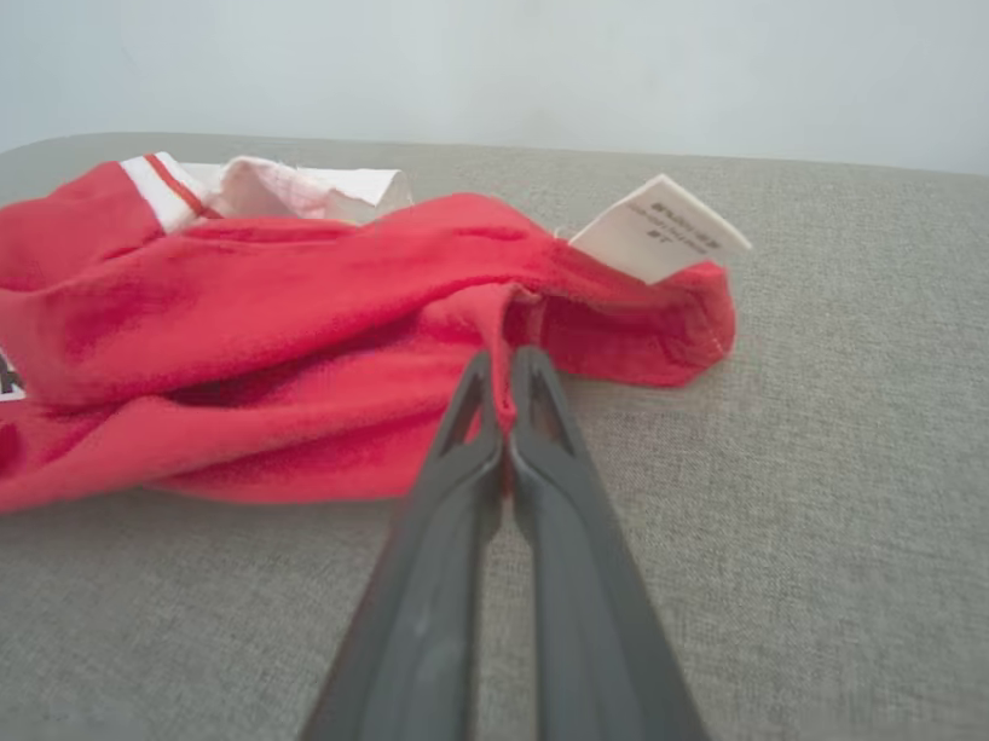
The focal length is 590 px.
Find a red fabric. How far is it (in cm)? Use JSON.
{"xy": [236, 352], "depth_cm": 15.6}
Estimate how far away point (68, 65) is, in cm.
66.7
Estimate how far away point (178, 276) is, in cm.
16.2
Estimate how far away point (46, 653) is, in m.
0.153
